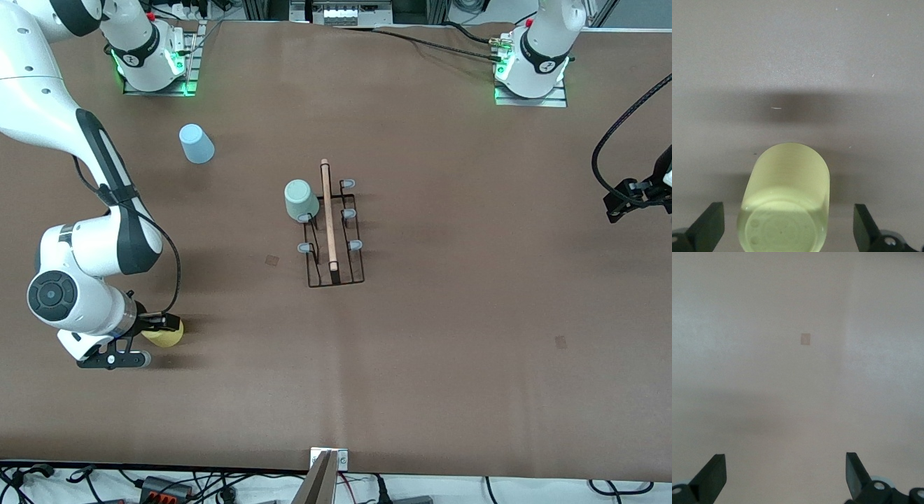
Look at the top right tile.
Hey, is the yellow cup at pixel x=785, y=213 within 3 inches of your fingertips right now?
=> yep
